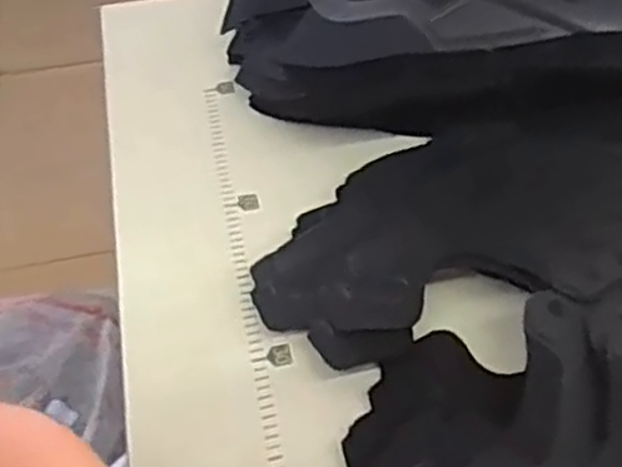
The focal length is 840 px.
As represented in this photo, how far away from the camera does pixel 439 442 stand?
37.4 cm

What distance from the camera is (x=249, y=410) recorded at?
1.344 ft

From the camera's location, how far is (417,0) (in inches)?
18.37

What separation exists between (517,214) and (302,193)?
0.398 feet

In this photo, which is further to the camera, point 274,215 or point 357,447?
point 274,215

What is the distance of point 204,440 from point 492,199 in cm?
18.8

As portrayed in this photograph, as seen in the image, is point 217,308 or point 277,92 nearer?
point 217,308

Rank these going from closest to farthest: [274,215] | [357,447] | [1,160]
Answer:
[357,447] → [274,215] → [1,160]

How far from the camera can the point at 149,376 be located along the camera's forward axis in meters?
0.428

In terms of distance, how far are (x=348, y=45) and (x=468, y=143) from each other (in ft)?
0.290

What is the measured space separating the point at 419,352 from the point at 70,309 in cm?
73.4

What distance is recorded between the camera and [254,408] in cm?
41.0

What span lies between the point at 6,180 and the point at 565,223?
128.1cm

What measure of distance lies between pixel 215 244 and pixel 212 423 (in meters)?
0.099

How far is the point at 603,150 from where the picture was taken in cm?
46.1

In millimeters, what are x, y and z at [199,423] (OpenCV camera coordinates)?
(-52, 89, 412)

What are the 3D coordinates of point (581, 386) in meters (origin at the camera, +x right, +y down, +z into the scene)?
(0.121, 0.068, 0.379)

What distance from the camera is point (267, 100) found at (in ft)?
1.660

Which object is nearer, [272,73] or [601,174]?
[601,174]

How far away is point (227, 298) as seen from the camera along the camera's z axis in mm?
443

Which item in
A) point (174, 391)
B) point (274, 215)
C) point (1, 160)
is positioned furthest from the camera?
point (1, 160)

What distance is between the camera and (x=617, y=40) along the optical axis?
457 millimetres

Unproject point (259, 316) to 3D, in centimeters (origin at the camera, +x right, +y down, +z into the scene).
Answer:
(-2.5, 4.1, 42.9)
